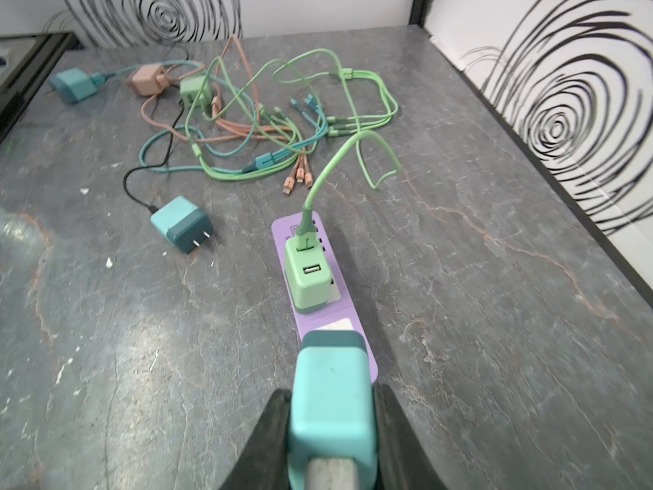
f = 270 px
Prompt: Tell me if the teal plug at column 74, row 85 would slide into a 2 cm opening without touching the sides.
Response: nope

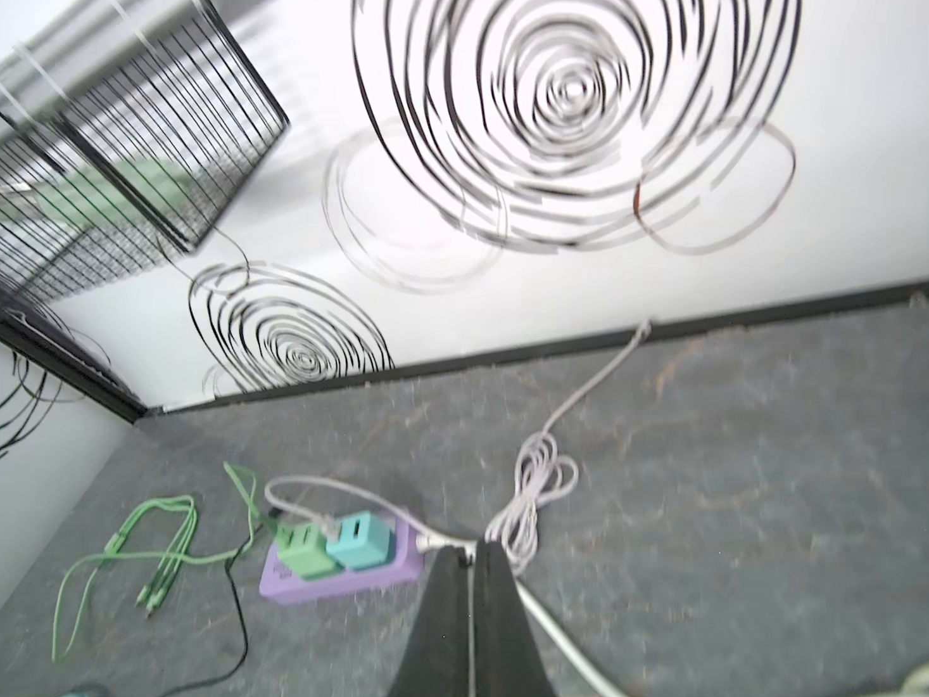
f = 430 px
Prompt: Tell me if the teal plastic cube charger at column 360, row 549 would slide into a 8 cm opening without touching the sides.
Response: yep

